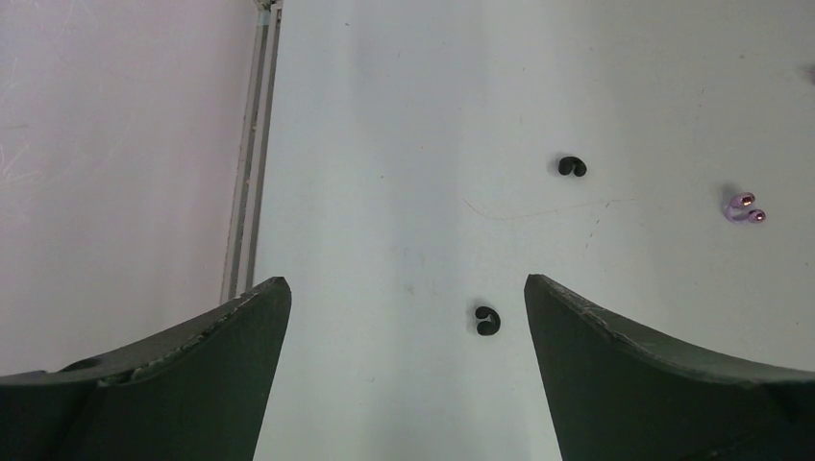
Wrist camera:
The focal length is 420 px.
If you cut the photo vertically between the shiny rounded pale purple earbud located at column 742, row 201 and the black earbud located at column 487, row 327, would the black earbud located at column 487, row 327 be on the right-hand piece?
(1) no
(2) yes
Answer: (1) no
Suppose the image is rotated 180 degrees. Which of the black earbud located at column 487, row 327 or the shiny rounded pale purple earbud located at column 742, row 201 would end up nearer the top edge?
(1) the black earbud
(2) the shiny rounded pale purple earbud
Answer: (1) the black earbud
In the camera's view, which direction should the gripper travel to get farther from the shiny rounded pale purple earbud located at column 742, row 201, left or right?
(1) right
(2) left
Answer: (2) left
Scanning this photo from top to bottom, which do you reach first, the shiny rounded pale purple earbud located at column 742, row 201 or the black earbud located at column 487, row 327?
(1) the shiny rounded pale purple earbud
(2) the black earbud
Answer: (1) the shiny rounded pale purple earbud
